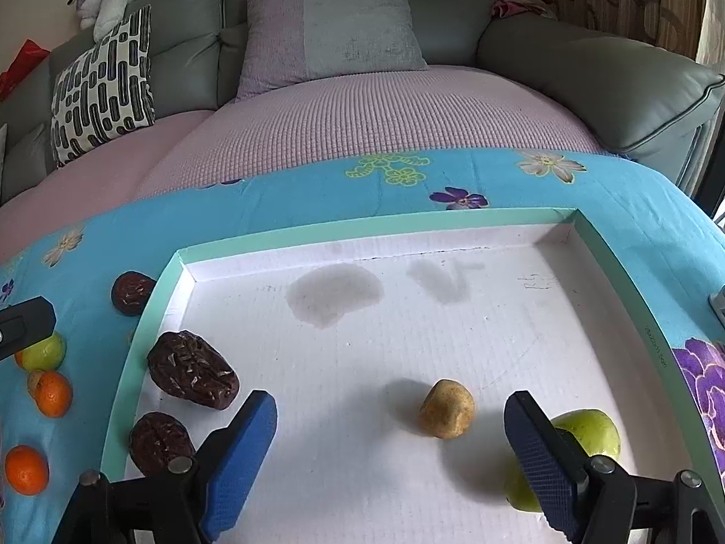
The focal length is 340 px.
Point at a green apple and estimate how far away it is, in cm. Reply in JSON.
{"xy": [592, 427], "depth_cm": 11.0}
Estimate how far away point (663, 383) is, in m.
0.137
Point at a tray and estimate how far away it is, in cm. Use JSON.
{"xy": [375, 531], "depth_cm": 12.3}
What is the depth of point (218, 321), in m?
0.203
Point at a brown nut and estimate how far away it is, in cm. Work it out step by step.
Pixel: (446, 412)
Opposite edges: (435, 436), (461, 384)
Apparent size = √((461 - 435)² + (436 - 384)²) = 58 px
True size ≈ 2.5 cm
Distance = focal length × true size / apparent size = 340 × 2.5 / 58 = 14.7 cm
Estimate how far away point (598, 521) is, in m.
0.050
